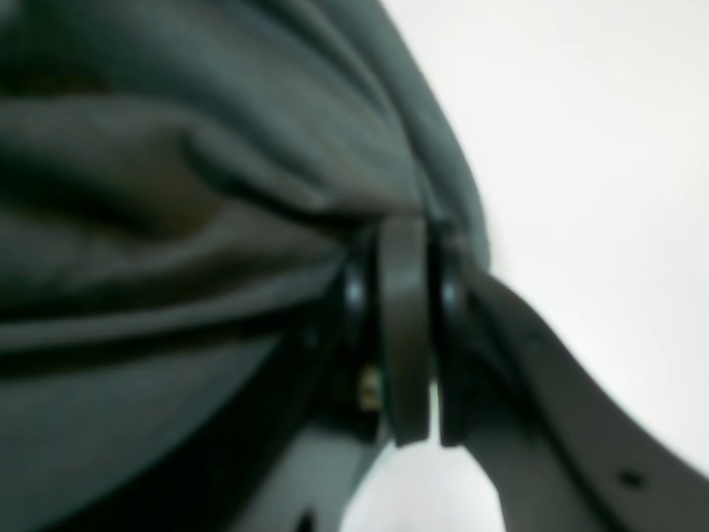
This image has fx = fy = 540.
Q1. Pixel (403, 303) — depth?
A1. Roughly 9.2 centimeters.

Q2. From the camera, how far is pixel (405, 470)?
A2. Depth: 12.9 centimeters.

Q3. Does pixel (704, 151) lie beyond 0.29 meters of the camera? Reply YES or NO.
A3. NO

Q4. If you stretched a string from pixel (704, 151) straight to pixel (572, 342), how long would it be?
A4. Roughly 6.4 centimeters in a straight line.

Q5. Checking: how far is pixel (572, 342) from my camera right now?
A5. About 13.5 centimeters.

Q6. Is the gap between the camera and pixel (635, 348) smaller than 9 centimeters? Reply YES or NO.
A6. NO

